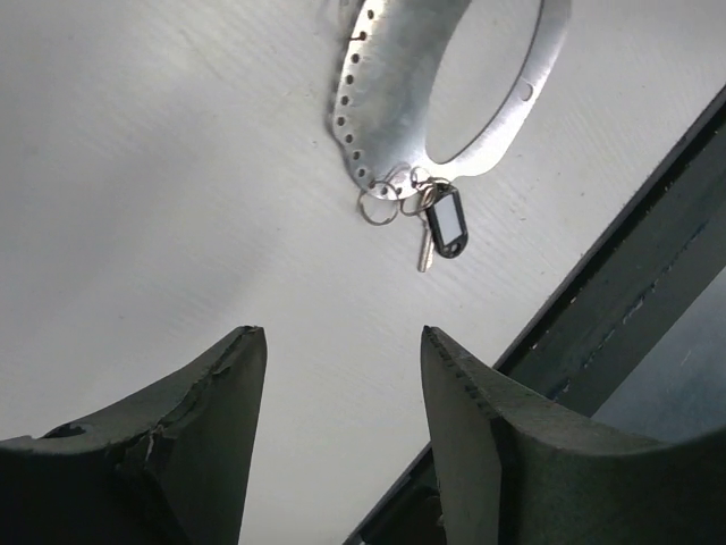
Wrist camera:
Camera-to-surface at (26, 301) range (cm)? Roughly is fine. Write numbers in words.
Twenty-two centimetres.

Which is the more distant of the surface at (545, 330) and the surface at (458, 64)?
The surface at (545, 330).

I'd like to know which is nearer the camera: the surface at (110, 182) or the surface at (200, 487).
The surface at (200, 487).

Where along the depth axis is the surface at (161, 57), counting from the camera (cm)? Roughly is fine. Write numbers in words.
Twenty centimetres.

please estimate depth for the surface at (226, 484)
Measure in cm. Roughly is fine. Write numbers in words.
Ten centimetres.

